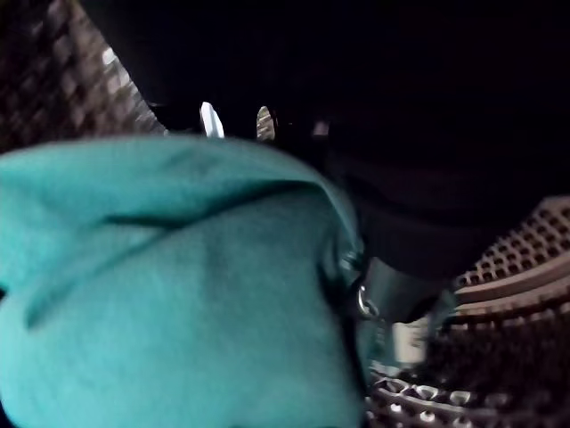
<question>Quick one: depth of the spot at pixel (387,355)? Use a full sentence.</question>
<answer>The camera is separated from the spot at pixel (387,355) by 123 mm.</answer>
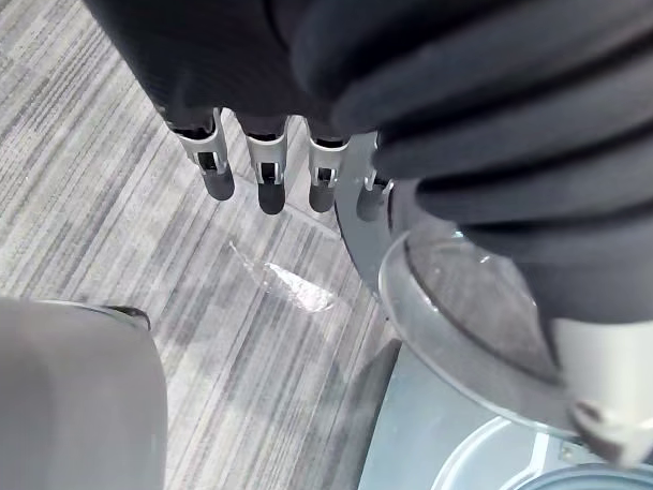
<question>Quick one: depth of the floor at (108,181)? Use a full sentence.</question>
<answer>The camera is separated from the floor at (108,181) by 534 mm.</answer>
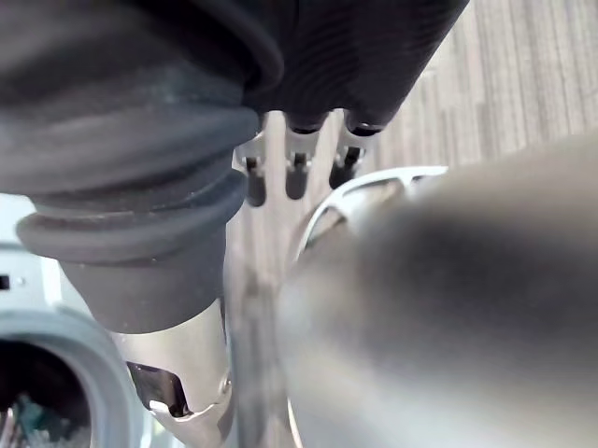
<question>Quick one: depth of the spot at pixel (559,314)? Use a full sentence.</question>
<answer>The camera is separated from the spot at pixel (559,314) by 73 mm.</answer>
